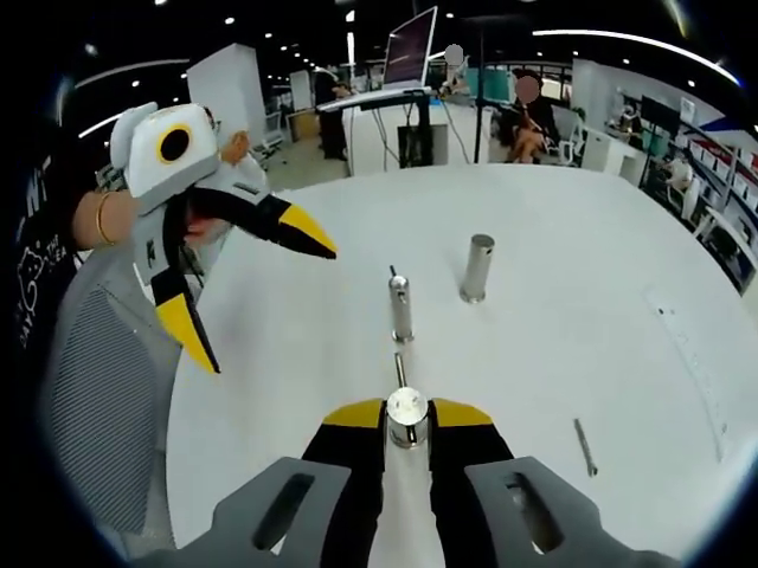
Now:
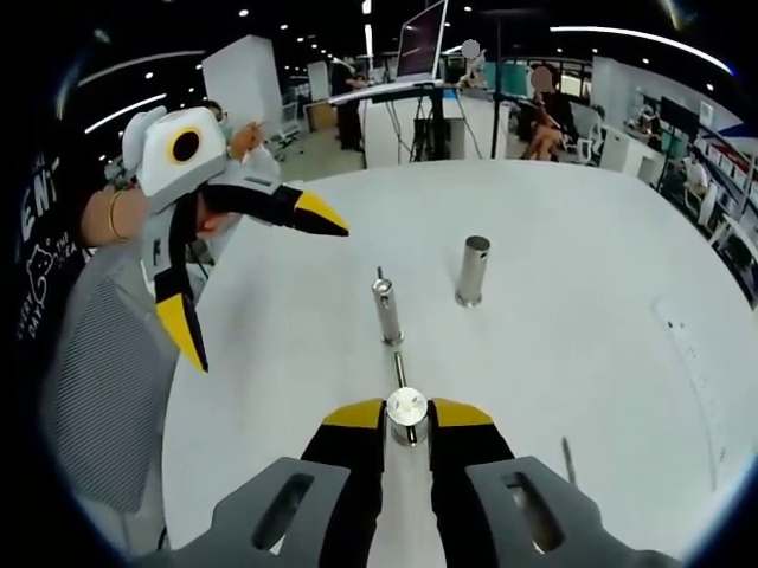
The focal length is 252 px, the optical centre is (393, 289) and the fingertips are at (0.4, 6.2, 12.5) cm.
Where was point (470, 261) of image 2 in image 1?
[476, 258]
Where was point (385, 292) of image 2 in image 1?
[401, 288]
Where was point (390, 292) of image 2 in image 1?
[406, 288]
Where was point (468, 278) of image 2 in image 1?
[473, 275]
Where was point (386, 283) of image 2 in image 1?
[402, 279]
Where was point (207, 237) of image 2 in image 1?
[196, 244]
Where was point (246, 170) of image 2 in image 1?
[236, 176]
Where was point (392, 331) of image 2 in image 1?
[404, 329]
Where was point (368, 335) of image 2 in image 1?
[370, 337]
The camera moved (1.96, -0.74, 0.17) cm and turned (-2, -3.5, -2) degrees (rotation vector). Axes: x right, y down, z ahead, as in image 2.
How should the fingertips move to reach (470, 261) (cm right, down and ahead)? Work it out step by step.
Same point in image 1: (476, 258)
Lens distortion: small
With the camera's turn undone = (476, 258) rotated by (2, 3.5, 2) degrees = (495, 251)
Parallax in x = 495 - 470 = 25 px
Pixels from centre = 495 - 393 = 102 px
Depth = (focal length * move right - pixels from centre * move ahead) / parallax = (252 * 1.96 - 102 * 0.17) / 25 = (493.92 - 17.34) / 25 = 476.58 / 25 = 19.1 cm
Right of the camera ≈ 6.0 cm
Down from the camera ≈ -2.2 cm
From the fingertips = (right, down, depth) - fingertips = (6.0, -2.2, 19.1) - (0.4, 6.2, 12.5) = (5.6, -8.4, 6.6) cm
Would closing now pinch that exact spot? no
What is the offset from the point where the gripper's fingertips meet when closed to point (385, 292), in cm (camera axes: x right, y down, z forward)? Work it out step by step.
Same point in image 1: (401, 288)
Lens distortion: small
With the camera's turn undone = (401, 288) rotated by (2, 3.5, 2) degrees = (417, 280)
Parallax in x = 417 - 385 = 32 px
Pixels from centre = 417 - 393 = 24 px
Depth = (focal length * move right - pixels from centre * move ahead) / parallax = (252 * 1.96 - 24 * 0.17) / 32 = (493.92 - 4.08) / 32 = 489.84 / 32 = 15.3 cm
Right of the camera = (x - centre x) * depth / focal length = (385 - 393) * 15.3 / 252 = -0.5 cm
Down from the camera = (y - centre y) * depth / focal length = (292 - 289) * 15.3 / 252 = 0.2 cm
From the fingertips = (right, down, depth) - fingertips = (-0.5, 0.2, 15.3) - (0.4, 6.2, 12.5) = (-0.9, -6.0, 2.8) cm
Would closing now pinch that exact spot? no
